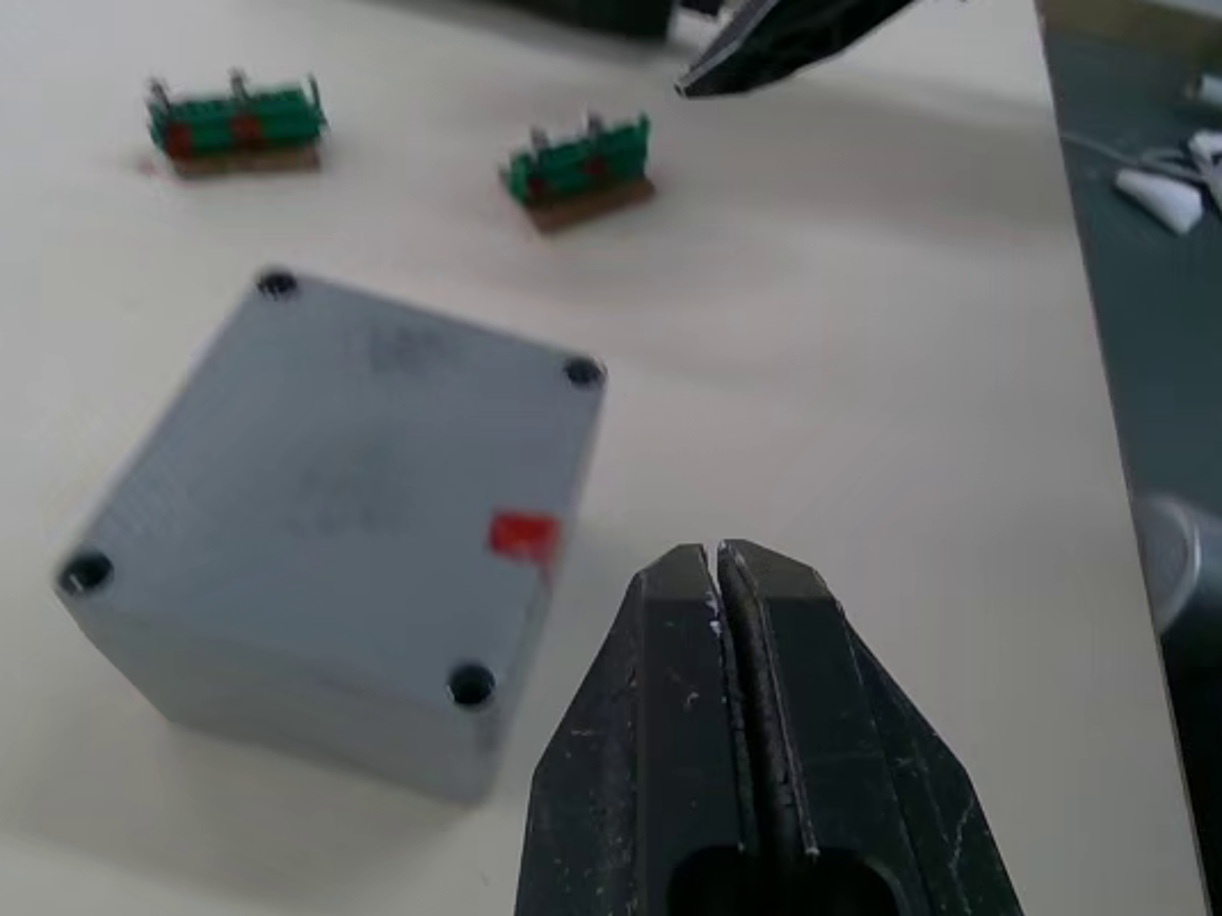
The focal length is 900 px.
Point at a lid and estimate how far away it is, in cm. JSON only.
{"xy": [341, 458], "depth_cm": 15.0}
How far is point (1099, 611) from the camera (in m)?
0.23
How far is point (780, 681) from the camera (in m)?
0.07
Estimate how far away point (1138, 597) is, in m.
0.24
